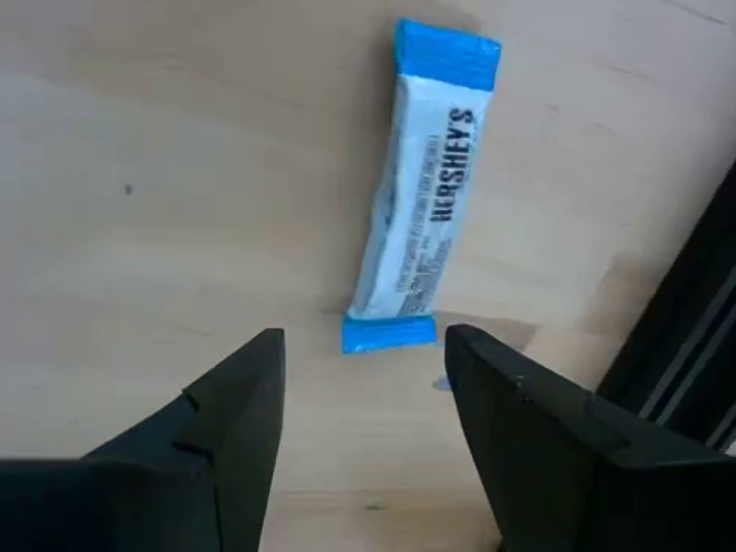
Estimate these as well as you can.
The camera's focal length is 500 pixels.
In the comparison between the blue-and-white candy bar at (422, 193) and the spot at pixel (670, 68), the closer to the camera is the blue-and-white candy bar at (422, 193).
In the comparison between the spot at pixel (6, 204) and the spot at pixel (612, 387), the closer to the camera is the spot at pixel (6, 204).
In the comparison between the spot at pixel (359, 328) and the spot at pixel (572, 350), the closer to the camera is the spot at pixel (359, 328).
